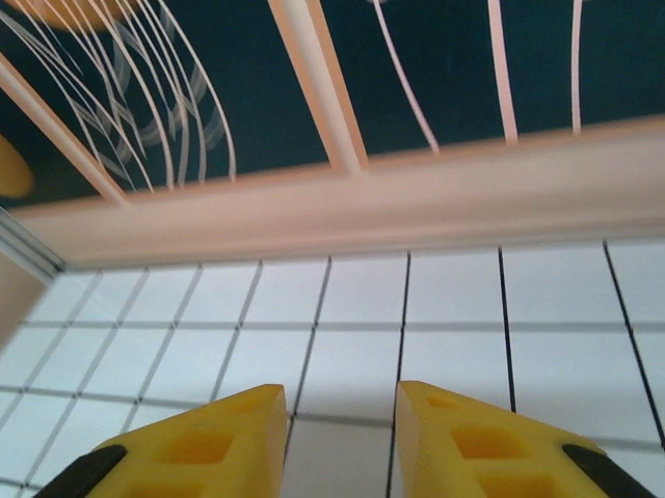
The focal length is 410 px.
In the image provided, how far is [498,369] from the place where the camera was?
1.207ft

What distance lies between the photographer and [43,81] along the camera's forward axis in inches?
17.65

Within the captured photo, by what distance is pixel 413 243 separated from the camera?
497 mm

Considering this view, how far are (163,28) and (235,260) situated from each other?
298mm

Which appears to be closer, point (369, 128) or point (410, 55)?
point (410, 55)

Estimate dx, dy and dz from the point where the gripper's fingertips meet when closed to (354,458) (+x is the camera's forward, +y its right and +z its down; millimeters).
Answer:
(264, 18, 145)

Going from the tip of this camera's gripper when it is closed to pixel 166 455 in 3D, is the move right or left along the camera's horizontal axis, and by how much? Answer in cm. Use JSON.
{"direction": "left", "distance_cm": 2.8}

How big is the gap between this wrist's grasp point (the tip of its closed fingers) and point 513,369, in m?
0.322

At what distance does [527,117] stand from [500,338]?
0.207 meters

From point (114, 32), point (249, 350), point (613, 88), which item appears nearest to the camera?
point (613, 88)

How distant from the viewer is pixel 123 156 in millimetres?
512

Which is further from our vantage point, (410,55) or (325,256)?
(325,256)

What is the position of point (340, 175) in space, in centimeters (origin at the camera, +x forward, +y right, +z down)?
(46.7, 0.9, -8.8)

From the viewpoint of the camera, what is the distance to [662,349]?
1.105 feet

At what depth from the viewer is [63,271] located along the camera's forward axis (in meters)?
0.703

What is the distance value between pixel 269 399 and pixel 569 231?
1.479 feet

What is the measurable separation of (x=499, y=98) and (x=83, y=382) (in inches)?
22.69

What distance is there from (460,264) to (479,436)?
15.86 inches

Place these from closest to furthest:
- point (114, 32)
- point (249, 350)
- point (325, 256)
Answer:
point (114, 32), point (249, 350), point (325, 256)

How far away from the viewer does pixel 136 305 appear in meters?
0.582

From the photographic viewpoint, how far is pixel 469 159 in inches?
16.46

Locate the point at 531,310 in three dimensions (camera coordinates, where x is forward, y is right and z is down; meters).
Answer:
(0.394, 0.192, 0.055)

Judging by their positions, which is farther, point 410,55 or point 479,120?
point 479,120

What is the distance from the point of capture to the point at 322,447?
372 mm

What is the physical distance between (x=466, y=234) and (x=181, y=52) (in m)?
0.358

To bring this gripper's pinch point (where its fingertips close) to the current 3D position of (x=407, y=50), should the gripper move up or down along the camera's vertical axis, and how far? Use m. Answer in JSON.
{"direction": "up", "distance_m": 0.208}

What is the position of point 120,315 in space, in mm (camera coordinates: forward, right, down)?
(578, -301, 89)
